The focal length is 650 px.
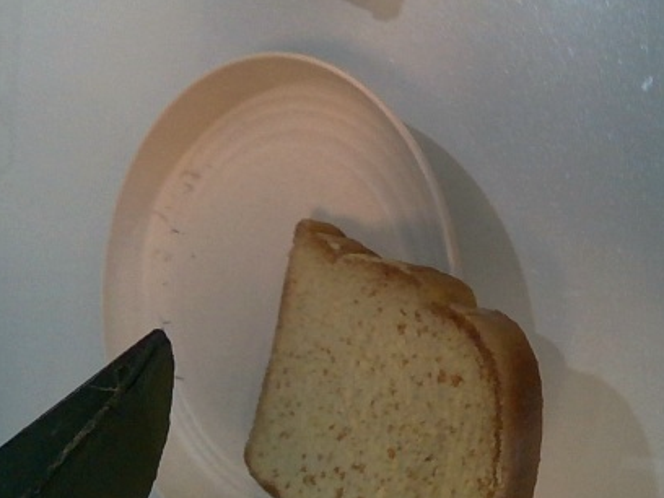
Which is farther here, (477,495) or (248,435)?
(248,435)

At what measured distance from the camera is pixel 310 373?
261 mm

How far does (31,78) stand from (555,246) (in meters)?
0.418

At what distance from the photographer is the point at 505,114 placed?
0.252 meters

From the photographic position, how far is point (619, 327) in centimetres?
22.2

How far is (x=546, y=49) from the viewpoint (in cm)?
24.1

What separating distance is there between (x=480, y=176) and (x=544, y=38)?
0.059 meters

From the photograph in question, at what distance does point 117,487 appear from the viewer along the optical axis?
0.285 feet

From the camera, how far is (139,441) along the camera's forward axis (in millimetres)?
91

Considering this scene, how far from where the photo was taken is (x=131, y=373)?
0.090m

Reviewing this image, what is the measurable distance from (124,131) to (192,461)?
20.6cm

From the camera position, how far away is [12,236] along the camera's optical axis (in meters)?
0.500

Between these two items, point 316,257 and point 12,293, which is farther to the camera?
point 12,293

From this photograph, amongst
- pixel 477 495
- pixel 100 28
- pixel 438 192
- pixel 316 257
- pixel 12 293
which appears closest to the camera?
pixel 477 495

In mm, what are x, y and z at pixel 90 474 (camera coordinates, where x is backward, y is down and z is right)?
(-80, 26, -28)

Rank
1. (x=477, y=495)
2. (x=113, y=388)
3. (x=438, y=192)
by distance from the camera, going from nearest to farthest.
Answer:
(x=113, y=388)
(x=477, y=495)
(x=438, y=192)

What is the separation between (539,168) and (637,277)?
0.178 feet

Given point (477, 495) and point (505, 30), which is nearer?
point (477, 495)

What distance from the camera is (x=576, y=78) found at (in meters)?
0.234

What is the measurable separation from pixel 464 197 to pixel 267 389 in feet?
0.387

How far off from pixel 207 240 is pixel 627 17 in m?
0.225

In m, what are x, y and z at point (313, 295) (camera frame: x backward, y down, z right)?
(-0.265, 0.018, -0.007)

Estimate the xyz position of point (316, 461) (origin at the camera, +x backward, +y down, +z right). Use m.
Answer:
(-0.249, 0.080, -0.005)
